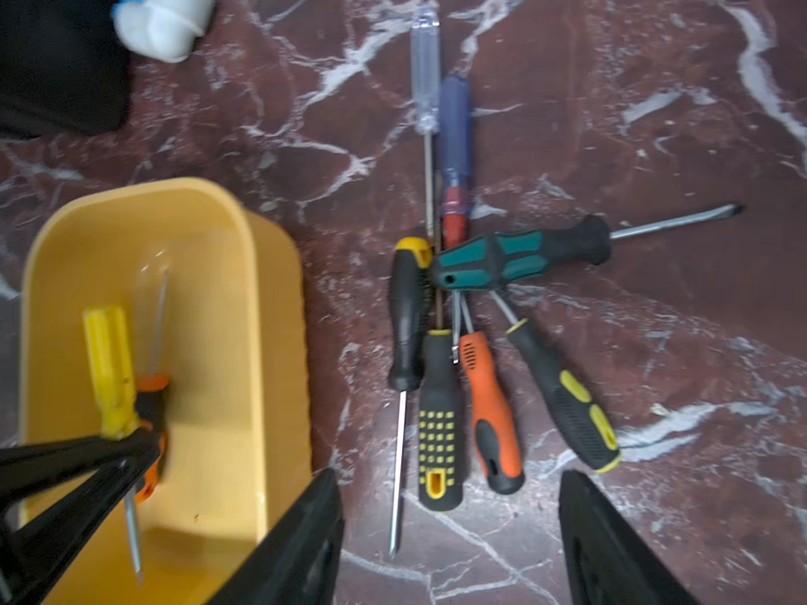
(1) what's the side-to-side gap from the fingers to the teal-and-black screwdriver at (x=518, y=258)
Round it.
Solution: 4 centimetres to the right
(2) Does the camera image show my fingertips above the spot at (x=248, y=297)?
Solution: no
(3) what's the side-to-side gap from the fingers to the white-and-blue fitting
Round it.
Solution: 20 centimetres to the left
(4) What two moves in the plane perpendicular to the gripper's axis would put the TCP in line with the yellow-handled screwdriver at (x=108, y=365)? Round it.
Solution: 18 centimetres to the left, then 4 centimetres down
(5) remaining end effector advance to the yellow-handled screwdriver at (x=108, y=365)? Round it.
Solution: 9 centimetres
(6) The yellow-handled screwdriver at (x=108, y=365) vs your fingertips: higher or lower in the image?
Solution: higher
